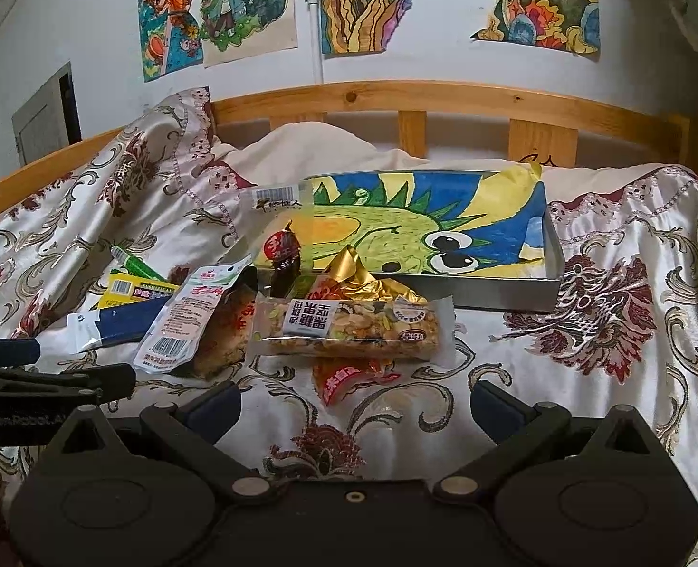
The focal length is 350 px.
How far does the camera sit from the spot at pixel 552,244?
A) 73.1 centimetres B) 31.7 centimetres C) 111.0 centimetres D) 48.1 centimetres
B)
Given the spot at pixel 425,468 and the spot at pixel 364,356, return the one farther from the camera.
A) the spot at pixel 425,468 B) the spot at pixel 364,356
B)
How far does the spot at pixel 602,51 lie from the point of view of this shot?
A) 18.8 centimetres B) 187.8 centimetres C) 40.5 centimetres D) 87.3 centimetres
C)
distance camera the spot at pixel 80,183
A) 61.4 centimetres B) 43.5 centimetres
B)
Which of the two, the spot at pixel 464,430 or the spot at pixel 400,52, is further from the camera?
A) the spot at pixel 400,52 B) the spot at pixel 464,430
A)
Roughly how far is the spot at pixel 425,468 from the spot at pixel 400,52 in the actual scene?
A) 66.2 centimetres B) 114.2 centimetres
A)
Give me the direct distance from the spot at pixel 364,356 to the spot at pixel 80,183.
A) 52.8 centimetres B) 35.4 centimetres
A)
